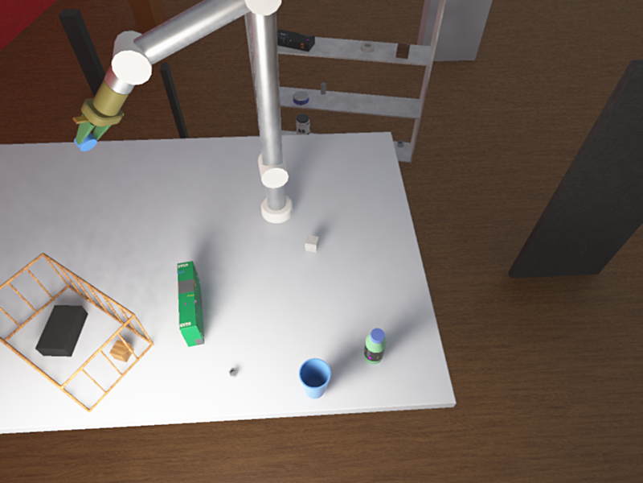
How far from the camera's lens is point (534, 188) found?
2.46 m

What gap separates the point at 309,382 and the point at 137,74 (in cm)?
71.7

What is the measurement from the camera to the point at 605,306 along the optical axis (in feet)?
6.58

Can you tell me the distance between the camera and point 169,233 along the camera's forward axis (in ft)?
4.13

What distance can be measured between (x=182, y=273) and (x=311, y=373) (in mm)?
383

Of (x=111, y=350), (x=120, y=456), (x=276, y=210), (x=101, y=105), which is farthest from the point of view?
(x=120, y=456)

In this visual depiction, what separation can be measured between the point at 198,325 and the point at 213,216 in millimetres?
394

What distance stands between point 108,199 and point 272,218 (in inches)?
19.84

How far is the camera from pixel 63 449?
162.5 centimetres

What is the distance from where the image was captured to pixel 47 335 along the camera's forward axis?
3.346 feet

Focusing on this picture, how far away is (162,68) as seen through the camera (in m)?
2.19

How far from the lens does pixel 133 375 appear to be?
3.298 feet

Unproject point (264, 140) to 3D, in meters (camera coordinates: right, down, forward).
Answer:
(-0.135, -0.240, 1.077)

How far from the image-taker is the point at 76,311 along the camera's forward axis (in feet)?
3.47

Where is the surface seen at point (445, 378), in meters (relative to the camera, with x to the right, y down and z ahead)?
(0.276, 0.305, 1.005)

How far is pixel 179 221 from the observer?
128.4 centimetres

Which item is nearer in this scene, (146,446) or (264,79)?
(264,79)

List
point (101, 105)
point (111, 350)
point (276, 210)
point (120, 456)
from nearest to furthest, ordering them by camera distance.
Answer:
point (101, 105) < point (111, 350) < point (276, 210) < point (120, 456)

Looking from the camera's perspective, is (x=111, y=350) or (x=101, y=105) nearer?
(x=101, y=105)

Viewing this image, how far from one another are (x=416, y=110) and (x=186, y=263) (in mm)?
1703

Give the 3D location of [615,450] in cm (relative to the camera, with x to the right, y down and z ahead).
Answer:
(106.2, 75.4, 163.5)

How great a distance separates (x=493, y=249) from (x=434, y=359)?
1.32m
